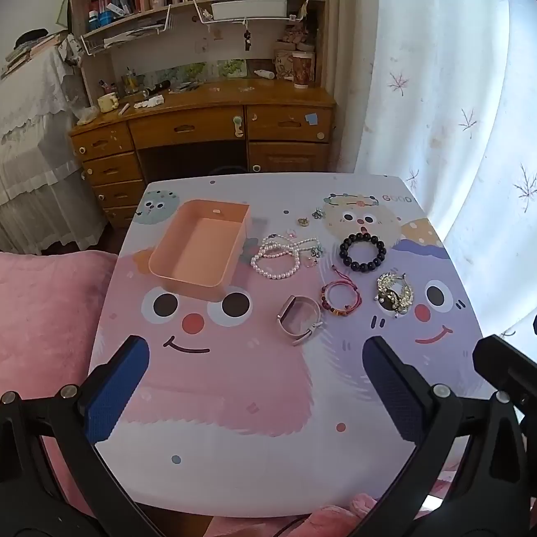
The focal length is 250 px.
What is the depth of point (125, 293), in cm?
40.3
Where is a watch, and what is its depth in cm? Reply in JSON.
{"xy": [298, 320], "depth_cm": 36.8}
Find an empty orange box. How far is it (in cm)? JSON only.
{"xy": [197, 252], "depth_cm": 45.5}
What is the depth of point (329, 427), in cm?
26.9
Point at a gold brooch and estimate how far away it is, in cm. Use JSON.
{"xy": [395, 293], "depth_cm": 38.5}
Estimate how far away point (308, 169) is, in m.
1.06
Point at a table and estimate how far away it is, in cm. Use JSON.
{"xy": [221, 466], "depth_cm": 24.0}
